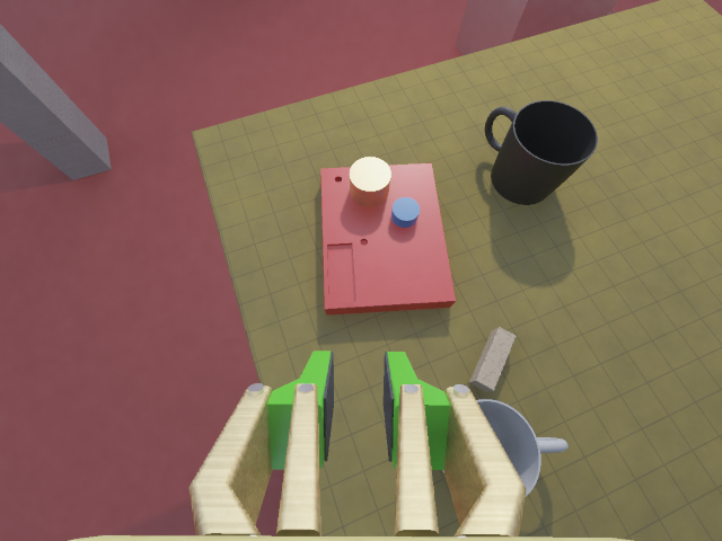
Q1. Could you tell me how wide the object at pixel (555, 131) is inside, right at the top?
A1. 3.7 inches

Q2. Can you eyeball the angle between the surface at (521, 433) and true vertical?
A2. 1°

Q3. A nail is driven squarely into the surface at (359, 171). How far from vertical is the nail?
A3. 0°

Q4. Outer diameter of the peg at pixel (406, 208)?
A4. 1.3 inches

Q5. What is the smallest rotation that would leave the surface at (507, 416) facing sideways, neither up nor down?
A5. 1°

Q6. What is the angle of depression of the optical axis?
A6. 68°

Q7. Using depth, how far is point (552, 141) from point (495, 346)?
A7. 11.6 inches

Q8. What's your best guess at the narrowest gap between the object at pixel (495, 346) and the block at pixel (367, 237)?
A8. 2.2 inches

